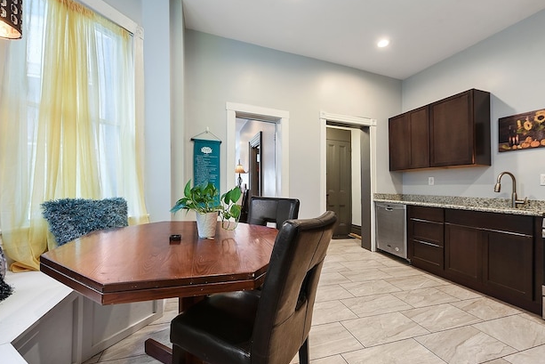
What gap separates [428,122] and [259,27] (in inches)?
110

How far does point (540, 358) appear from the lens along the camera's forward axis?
1.57m

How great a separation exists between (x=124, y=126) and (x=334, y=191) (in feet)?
13.8

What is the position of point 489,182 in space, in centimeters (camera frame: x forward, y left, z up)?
(311, -283, 0)

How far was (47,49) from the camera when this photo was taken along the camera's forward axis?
1.66 meters

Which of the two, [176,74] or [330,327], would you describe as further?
[176,74]

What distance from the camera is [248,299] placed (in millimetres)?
1278

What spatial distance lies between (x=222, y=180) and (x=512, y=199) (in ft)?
11.5

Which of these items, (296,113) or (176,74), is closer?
(176,74)

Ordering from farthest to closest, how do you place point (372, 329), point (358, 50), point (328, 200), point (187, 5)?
1. point (328, 200)
2. point (358, 50)
3. point (187, 5)
4. point (372, 329)

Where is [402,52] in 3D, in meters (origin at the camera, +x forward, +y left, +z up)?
(3.58, -1.95, 1.95)

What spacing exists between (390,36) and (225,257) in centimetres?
365

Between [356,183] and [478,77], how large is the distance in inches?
115

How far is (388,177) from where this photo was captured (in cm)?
435

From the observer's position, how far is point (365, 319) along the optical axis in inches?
80.0

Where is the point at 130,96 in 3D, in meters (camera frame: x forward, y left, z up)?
(2.27, 1.34, 0.80)

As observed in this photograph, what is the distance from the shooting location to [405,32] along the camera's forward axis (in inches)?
123

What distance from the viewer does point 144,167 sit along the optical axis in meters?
2.39

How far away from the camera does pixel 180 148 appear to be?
2.70m

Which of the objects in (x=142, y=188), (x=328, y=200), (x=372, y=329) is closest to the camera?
(x=372, y=329)

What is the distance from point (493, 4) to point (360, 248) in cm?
370

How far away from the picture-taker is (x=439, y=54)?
3.62m

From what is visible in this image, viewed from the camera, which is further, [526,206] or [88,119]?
[526,206]
